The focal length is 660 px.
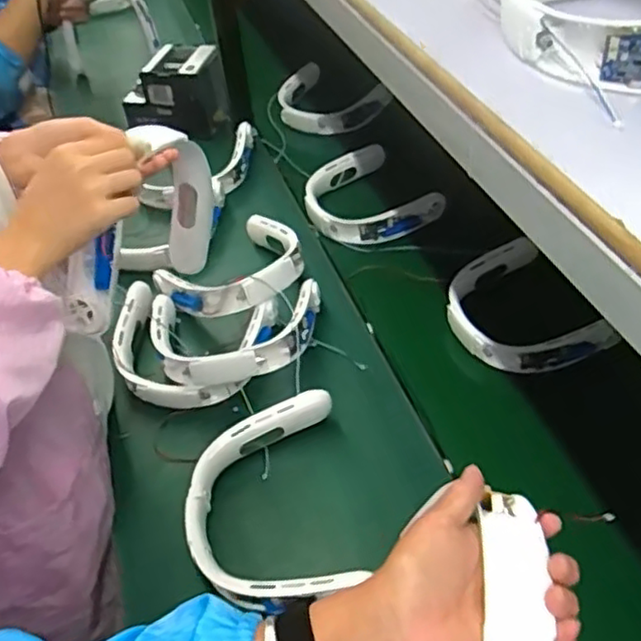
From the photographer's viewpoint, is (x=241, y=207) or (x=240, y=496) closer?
(x=240, y=496)

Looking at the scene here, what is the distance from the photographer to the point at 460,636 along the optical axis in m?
0.369

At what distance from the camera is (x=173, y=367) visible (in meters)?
0.903

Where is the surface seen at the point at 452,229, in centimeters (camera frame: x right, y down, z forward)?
(21.8, -15.1, 109.4)

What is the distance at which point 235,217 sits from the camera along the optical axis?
1.190 m

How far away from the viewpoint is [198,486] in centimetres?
76.2

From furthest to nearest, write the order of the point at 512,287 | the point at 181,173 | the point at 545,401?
the point at 512,287, the point at 545,401, the point at 181,173

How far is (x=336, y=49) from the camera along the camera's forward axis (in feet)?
4.536

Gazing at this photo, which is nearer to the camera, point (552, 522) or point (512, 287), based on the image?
point (552, 522)

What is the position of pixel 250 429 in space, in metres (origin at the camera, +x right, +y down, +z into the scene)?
(-0.086, 0.133, 0.809)

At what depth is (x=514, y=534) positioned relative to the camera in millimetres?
414

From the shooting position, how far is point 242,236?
1.148 metres

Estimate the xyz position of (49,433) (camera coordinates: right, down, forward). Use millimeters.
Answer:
(-266, 111, 647)

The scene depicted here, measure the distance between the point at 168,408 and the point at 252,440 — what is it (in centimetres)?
14.5

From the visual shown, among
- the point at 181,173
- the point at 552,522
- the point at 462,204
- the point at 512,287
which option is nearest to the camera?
the point at 552,522

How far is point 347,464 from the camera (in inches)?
32.41

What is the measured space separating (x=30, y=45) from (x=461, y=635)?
1501 mm

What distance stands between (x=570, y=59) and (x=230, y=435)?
549mm

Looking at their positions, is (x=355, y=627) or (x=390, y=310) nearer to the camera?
(x=355, y=627)

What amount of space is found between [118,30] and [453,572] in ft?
5.918

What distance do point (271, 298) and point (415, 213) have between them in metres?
0.303

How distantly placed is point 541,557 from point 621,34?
1.104 ft

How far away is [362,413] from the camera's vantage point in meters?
0.869
